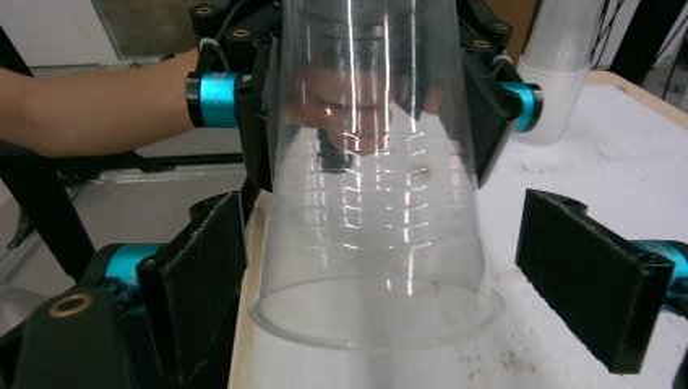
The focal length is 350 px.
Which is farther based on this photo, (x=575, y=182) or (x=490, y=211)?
(x=575, y=182)

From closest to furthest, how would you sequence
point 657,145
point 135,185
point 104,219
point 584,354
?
point 584,354
point 657,145
point 104,219
point 135,185

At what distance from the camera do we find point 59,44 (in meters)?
2.152

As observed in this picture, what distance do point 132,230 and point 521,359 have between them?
1.754 m

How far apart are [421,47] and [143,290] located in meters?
0.082

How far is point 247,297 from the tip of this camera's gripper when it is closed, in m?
0.205

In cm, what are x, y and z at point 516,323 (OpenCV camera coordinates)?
(12.4, 9.1, 24.9)

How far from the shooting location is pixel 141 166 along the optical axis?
1.929 m

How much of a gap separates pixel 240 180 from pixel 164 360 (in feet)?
6.043

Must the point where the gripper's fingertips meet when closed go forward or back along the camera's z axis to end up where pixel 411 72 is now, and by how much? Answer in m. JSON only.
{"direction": "back", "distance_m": 0.025}

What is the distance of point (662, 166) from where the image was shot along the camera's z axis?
371mm

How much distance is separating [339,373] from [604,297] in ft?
0.643

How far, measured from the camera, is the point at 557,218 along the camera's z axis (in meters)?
0.083

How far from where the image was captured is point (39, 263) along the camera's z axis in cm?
149.7

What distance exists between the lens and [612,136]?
41.9cm

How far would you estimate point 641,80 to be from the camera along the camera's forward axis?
1.213 meters

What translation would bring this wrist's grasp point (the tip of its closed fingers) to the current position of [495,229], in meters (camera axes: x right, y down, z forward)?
(0.130, 0.023, 0.207)

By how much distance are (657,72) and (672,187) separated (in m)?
1.313

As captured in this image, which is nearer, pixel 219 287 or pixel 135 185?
pixel 219 287

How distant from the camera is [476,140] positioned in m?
0.100

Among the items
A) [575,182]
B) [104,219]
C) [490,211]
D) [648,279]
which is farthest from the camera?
[104,219]

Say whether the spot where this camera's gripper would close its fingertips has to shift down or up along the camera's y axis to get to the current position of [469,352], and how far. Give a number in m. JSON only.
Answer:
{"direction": "down", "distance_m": 0.098}

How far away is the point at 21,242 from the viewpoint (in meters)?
1.580

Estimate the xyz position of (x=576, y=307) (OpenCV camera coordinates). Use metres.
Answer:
(0.052, 0.025, 0.078)

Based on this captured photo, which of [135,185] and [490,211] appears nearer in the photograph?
[490,211]

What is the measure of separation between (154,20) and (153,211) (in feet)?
3.963

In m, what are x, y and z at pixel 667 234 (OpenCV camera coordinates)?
(0.281, 0.034, 0.302)
